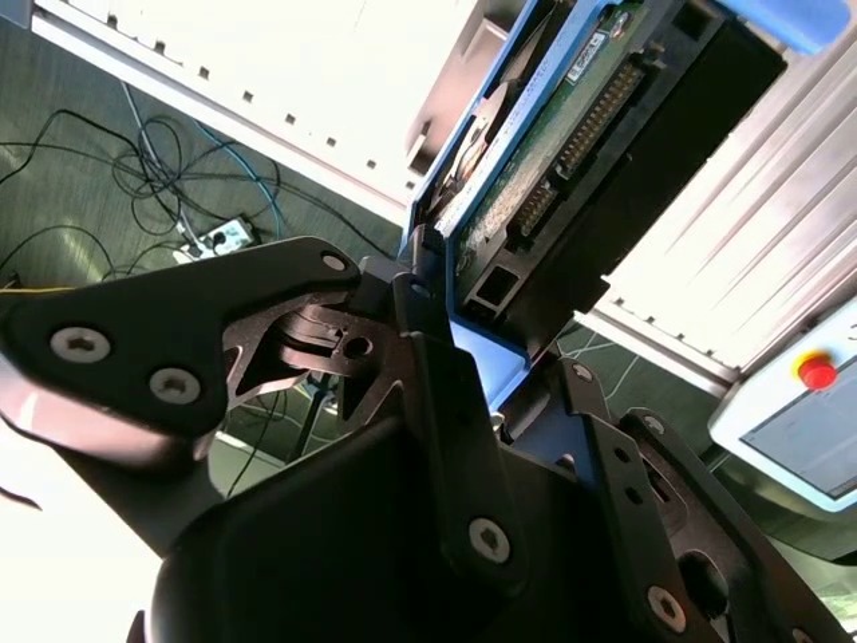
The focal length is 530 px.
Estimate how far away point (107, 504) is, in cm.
6.1
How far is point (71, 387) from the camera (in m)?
0.06
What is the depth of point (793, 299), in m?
0.52
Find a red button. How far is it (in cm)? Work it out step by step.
Location: (817, 371)
Opposite edges: (807, 359), (827, 386)
Apparent size = √((827 − 807)² + (386 − 359)²) = 34 px
Actual size ≈ 3.0 cm
Depth = focal length × actual size / apparent size = 530 × 3.0 / 34 = 46.8 cm
